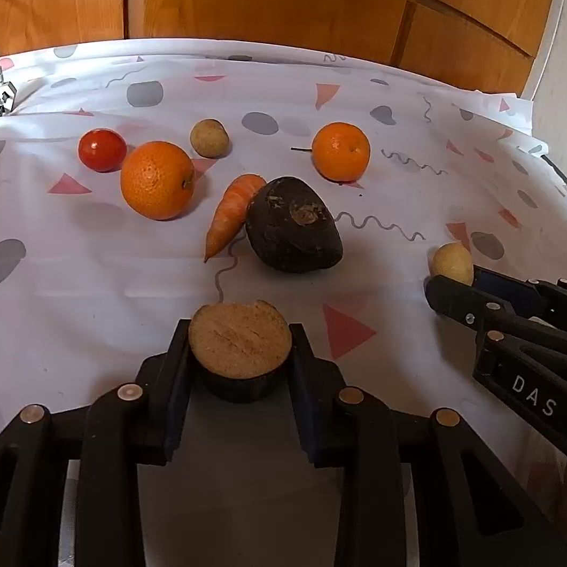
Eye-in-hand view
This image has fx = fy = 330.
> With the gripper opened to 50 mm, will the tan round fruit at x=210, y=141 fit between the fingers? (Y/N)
Y
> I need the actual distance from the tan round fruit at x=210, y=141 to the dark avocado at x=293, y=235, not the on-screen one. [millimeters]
98
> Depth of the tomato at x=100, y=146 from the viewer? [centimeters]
17.7
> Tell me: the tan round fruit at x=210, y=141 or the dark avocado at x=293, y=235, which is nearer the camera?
dark avocado
